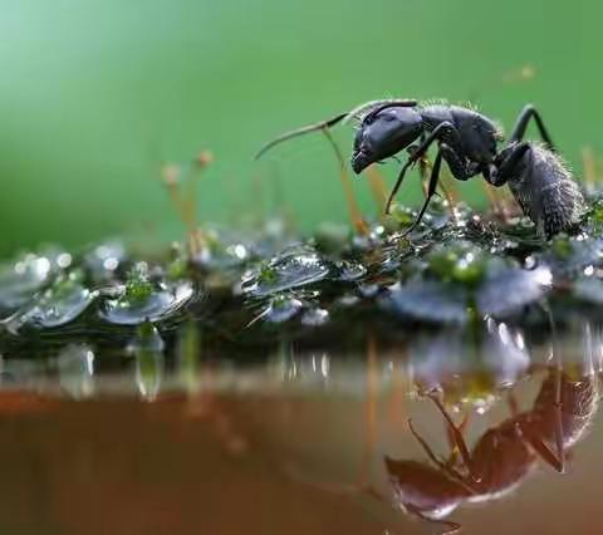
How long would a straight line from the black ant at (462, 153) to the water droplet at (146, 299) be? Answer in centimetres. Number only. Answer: 1.6
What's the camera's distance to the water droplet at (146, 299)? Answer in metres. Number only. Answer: 0.051
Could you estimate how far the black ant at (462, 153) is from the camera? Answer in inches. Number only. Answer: 2.4
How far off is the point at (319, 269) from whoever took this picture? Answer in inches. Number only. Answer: 2.0
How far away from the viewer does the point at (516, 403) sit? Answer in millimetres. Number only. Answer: 41
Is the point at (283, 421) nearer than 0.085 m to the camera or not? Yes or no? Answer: Yes
